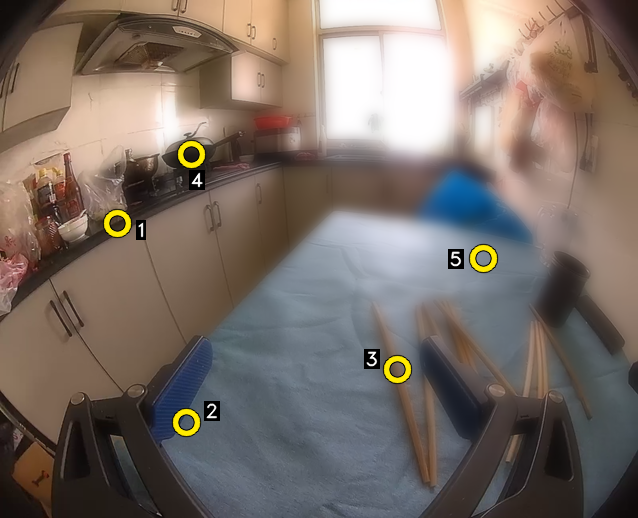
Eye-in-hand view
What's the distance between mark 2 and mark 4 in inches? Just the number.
49.8

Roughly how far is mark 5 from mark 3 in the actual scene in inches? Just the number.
14.9

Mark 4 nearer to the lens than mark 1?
no

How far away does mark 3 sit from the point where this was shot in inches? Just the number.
9.0

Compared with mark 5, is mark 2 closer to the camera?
yes

